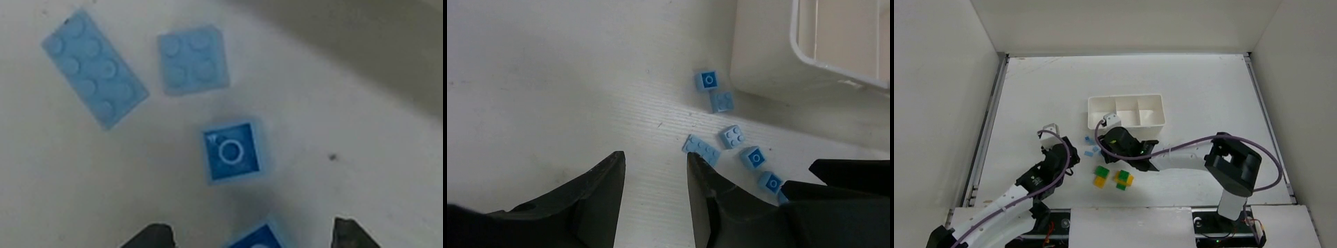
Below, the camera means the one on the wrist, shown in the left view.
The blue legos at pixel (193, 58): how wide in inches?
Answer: 0.7 inches
